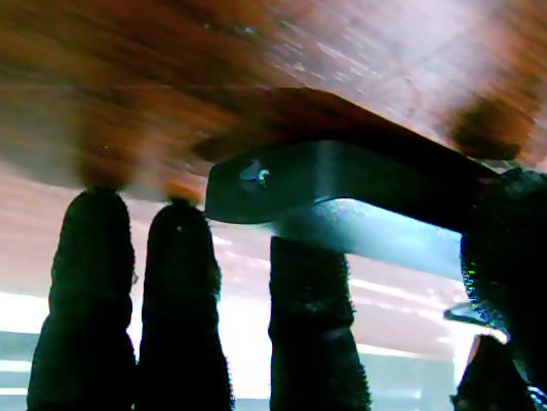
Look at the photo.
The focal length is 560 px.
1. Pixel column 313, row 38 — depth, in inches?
2.8 in
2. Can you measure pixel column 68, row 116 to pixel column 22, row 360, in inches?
17.7 in
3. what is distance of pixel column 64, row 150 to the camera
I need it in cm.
11.3 cm
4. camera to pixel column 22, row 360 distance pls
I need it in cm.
47.4 cm
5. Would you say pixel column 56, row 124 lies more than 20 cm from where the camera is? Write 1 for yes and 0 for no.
0
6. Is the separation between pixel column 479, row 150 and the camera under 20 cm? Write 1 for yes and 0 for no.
1
